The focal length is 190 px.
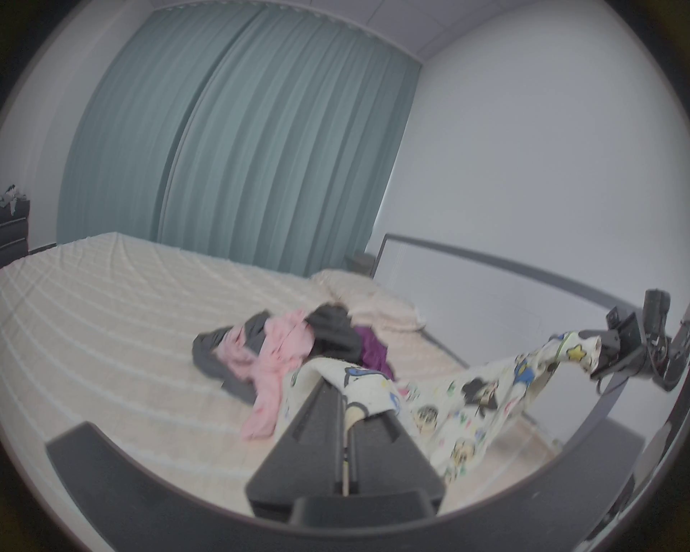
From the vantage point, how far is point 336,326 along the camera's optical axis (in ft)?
1.408

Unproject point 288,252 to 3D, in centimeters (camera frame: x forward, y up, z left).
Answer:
(145.7, 19.1, 44.3)

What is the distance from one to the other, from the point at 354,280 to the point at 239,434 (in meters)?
1.010

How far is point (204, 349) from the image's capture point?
1.123 feet

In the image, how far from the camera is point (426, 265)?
0.953 m

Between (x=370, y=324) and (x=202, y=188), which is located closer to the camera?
(x=370, y=324)

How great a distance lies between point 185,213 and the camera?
43.44 inches

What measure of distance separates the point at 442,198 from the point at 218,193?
151.3 centimetres

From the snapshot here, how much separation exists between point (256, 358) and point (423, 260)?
3.035 ft

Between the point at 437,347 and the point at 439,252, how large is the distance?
1.542 ft

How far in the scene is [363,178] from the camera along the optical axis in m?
1.512

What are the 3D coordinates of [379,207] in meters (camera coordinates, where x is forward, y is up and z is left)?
(1.624, 0.618, -0.325)

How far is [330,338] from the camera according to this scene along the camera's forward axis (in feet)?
1.398

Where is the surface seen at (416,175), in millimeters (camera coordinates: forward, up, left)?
(1199, 724, -529)

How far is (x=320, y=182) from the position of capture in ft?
4.505

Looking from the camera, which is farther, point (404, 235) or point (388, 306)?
point (404, 235)

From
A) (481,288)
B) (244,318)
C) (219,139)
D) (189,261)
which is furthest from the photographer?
(219,139)

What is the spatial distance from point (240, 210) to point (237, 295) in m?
0.865

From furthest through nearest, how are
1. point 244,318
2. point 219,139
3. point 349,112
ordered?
point 349,112 > point 219,139 > point 244,318

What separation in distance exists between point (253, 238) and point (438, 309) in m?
1.319

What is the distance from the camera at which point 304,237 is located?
4.806 feet

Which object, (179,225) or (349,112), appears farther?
(349,112)

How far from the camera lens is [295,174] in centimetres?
128.9
